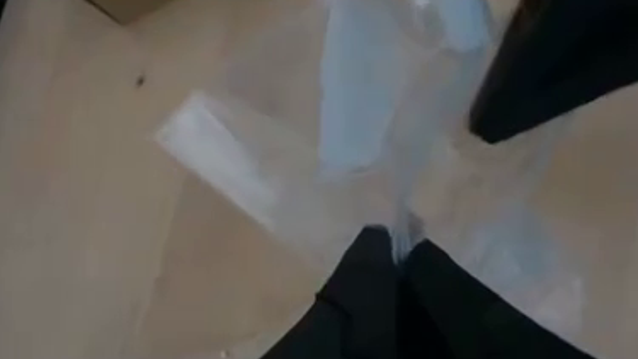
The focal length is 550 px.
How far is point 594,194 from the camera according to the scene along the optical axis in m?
0.247

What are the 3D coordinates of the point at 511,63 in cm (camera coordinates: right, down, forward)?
(5.3, -3.2, 14.7)

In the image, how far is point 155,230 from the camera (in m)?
0.275

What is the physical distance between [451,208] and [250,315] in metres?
0.107

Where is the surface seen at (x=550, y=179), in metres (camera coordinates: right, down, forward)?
(0.108, 0.000, 0.251)

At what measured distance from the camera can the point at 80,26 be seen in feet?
0.964

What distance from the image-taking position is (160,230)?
27.4 cm

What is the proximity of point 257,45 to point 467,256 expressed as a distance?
0.146 m

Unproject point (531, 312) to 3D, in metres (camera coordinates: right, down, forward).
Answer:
(0.095, 0.059, 0.245)

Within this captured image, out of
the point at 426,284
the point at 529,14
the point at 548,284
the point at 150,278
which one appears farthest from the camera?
the point at 150,278

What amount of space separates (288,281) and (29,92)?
0.555 feet

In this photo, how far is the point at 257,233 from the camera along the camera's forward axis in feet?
0.876

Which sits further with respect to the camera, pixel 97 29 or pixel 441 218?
pixel 97 29

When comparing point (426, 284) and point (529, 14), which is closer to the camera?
point (426, 284)

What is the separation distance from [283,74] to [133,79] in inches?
3.09

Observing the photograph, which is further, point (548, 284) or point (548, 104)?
point (548, 284)

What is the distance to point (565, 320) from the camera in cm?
24.3

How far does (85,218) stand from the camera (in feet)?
0.920

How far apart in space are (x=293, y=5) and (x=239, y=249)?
0.125m

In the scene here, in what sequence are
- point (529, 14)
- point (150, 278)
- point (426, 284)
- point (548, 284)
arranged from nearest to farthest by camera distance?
1. point (426, 284)
2. point (529, 14)
3. point (548, 284)
4. point (150, 278)

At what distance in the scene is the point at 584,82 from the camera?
0.138 m

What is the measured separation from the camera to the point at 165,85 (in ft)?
0.929
